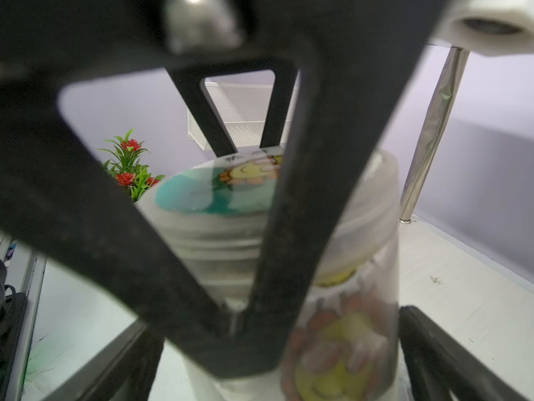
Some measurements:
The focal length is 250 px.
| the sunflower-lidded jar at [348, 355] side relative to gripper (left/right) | right |
